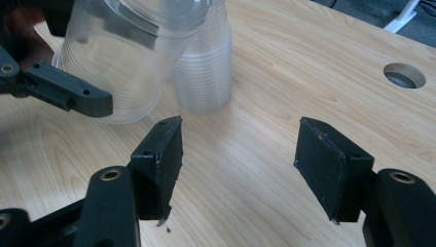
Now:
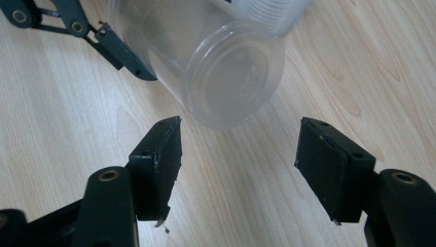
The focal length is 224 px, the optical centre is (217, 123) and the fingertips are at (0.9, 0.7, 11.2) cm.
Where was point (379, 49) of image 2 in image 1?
[307, 85]
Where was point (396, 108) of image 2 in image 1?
[347, 121]
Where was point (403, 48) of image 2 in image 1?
[324, 78]
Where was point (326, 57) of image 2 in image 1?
[268, 106]
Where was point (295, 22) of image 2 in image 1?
[231, 91]
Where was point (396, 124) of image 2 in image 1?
[355, 133]
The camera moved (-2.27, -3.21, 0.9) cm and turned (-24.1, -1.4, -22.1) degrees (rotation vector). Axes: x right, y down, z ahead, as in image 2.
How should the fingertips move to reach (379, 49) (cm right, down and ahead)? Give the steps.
Match in image 1: (307, 85)
Lens distortion: small
Corrected for the turn = (307, 85) rotated by (24.1, 1.4, 22.1) degrees = (355, 23)
Disparity in y = 23 - 49 = -26 px
Pixels from centre = 23 - 123 = -100 px
Depth = (focal length · move down - pixels from centre · move ahead) / disparity = (224 · (-3.21) - (-100) · 0.9) / (-26) = (-719.04 - (-90)) / (-26) = -629.04 / (-26) = 24.2 cm
Right of the camera ≈ 17.7 cm
Down from the camera ≈ -8.0 cm
From the fingertips = (right, down, depth) - fingertips = (17.7, -8.0, 24.2) - (0.9, 0.7, 11.2) = (16.8, -8.7, 13.0) cm
Would the fingertips close on that exact spot? no
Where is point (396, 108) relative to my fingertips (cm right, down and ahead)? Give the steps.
Match in image 1: (347, 121)
Lens distortion: small
Corrected for the turn = (347, 121) rotated by (24.1, 1.4, 22.1) degrees = (370, 79)
Disparity in y = 79 - 108 = -29 px
Pixels from centre = 79 - 123 = -44 px
Depth = (focal length · move down - pixels from centre · move ahead) / disparity = (224 · (-3.21) - (-44) · 0.9) / (-29) = (-719.04 - (-39.6)) / (-29) = -679.44 / (-29) = 23.4 cm
Right of the camera ≈ 18.9 cm
Down from the camera ≈ -1.5 cm
From the fingertips = (right, down, depth) - fingertips = (18.9, -1.5, 23.4) - (0.9, 0.7, 11.2) = (18.0, -2.2, 12.2) cm
Would the fingertips close on that exact spot? no
